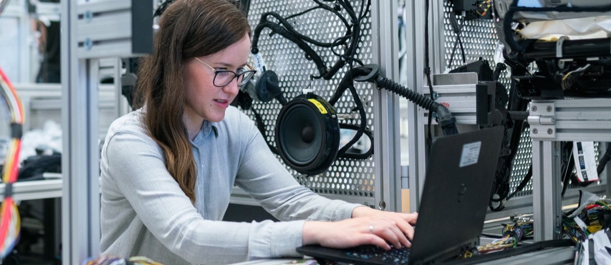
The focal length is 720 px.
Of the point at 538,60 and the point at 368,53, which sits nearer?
the point at 538,60

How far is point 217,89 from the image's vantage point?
4.40 ft

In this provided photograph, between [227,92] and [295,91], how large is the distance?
17.0 inches

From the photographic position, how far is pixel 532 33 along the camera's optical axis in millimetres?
1288

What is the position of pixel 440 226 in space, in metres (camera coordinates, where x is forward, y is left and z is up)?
(1.02, -0.19, -0.13)

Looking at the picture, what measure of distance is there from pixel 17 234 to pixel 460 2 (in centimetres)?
108

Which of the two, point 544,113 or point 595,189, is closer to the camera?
point 544,113

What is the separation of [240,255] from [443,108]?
56 cm

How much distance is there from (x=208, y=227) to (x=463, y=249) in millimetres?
407

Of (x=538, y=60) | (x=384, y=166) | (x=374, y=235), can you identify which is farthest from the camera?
(x=384, y=166)

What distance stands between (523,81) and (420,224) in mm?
534

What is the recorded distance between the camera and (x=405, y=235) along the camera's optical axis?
114 centimetres

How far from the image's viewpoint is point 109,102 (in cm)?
353

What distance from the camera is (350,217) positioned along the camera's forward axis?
1.34m

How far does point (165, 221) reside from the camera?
111cm

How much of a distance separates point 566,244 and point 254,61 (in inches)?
33.9

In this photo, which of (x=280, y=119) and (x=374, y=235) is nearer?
(x=374, y=235)

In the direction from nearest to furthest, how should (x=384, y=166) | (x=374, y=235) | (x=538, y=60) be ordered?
(x=374, y=235) → (x=538, y=60) → (x=384, y=166)

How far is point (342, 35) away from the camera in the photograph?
166cm

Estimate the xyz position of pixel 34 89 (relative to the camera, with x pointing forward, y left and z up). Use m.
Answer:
(3.37, 1.29, 0.20)

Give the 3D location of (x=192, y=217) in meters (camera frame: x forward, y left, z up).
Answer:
(1.10, 0.18, -0.13)

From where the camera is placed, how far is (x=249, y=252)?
1.08 meters

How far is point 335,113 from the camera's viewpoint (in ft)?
5.21
